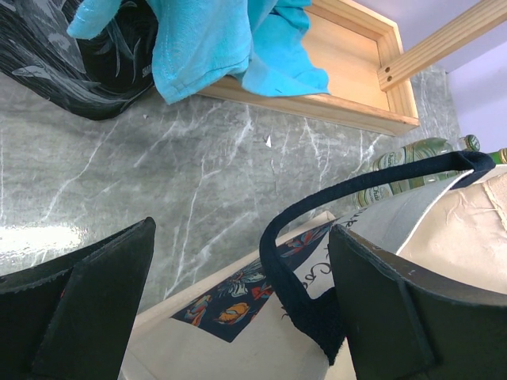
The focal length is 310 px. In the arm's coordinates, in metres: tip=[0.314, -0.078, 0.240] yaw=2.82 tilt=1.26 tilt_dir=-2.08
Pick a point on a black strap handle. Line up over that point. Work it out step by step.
Black strap handle: at (315, 317)
Where the gripper would land: (142, 265)
Error right in the image: about 0.036 m
Error up in the image: about -0.040 m
Image right, in the arm's axes = (cos(yaw), sin(yaw)) = (cos(2.82), sin(2.82)) = (-0.949, 0.316)
Image up, in the arm's axes = (-sin(yaw), cos(yaw)) = (-0.316, -0.949)
Move = error right * image right + error up * image up = 0.036 * (-0.949, 0.316) + (-0.040) * (-0.316, -0.949) = (-0.022, 0.049) m
New position = tip + move = (0.314, -0.078) + (-0.022, 0.049) = (0.292, -0.029) m
Length of the move = sqrt((-0.022)^2 + 0.049^2) = 0.054 m
Lined up before the move (within 0.02 m)? 0.054 >= 0.02, so no
